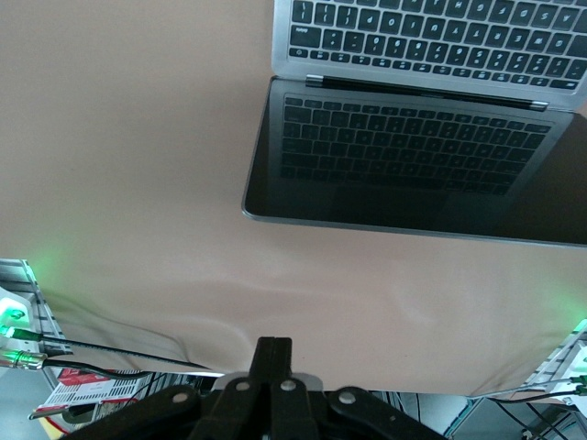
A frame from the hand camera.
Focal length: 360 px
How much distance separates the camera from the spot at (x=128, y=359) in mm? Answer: 616 millimetres
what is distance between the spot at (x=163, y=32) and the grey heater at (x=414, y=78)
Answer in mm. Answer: not in view
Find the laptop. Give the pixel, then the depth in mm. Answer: (x=413, y=156), 241 millimetres
